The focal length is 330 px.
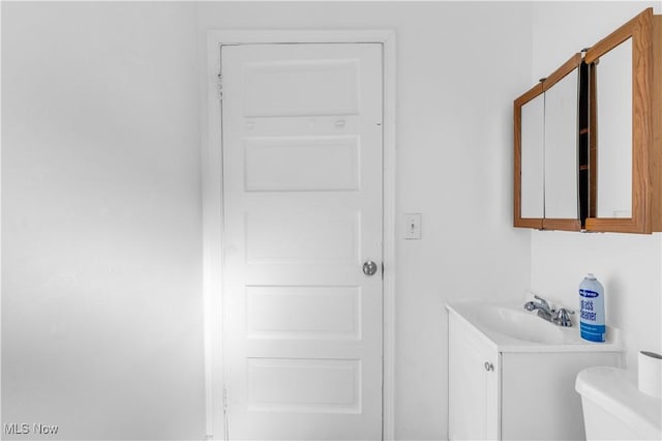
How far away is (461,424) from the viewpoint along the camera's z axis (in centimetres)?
141

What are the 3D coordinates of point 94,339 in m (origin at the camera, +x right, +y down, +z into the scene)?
(-0.66, 0.33, 0.93)

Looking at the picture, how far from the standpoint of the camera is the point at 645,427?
75cm

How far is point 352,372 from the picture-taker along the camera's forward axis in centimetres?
162

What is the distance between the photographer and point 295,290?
1621 millimetres

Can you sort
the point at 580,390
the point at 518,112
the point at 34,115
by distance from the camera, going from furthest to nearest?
1. the point at 518,112
2. the point at 580,390
3. the point at 34,115

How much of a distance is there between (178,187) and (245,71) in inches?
26.0

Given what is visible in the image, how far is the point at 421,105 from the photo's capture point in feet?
5.21

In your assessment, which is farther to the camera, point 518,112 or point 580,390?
point 518,112

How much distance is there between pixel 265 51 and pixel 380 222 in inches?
39.1

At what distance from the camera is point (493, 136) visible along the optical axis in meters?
1.58

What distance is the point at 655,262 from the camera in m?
0.96

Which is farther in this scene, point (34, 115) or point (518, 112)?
point (518, 112)

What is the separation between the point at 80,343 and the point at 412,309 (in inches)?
51.0

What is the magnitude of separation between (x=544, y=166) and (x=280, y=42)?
1292mm

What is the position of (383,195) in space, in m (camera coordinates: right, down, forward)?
(0.25, -0.12, 1.59)

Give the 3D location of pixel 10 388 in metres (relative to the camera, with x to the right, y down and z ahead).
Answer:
(-0.68, 0.36, 0.70)

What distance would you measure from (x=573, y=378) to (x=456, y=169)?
94 cm

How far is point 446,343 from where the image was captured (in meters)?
1.61

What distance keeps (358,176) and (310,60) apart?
60 cm

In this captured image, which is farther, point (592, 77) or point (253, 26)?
point (253, 26)

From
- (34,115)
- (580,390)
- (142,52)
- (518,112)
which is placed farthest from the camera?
(518,112)

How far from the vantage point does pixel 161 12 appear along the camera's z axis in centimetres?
130
